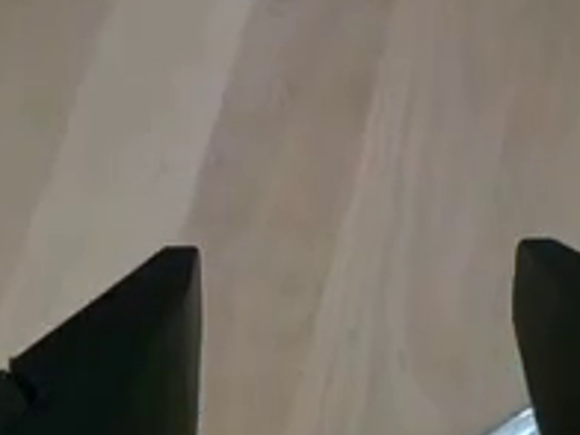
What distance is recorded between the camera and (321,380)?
29.2cm

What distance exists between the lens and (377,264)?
11.91 inches

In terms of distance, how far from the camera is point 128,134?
308 millimetres

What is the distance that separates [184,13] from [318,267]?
0.097m

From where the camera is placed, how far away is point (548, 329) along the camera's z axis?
0.098 meters

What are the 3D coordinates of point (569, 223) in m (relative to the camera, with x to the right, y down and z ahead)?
(0.089, 0.001, 0.310)

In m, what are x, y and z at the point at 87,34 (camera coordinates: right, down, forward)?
(-0.068, -0.062, 0.316)

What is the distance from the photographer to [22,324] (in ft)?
0.954

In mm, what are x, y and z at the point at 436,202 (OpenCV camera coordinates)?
(46, -5, 309)

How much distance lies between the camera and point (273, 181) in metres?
0.307

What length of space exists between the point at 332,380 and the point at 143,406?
0.713 feet

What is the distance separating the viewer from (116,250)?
0.298 m

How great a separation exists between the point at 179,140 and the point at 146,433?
9.17 inches

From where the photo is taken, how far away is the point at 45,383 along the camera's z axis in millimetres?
73

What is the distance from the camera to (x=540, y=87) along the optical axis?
0.321 m
